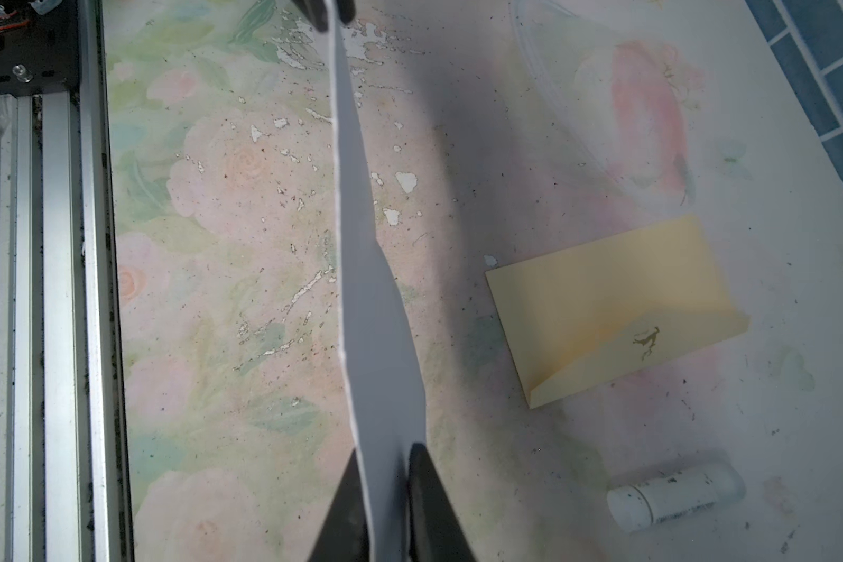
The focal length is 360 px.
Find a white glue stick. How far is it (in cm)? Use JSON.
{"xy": [675, 495], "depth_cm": 26.4}
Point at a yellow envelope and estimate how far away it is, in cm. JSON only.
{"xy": [620, 306], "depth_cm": 31.9}
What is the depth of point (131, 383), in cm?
26.8
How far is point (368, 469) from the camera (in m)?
0.069
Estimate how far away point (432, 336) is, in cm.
29.6
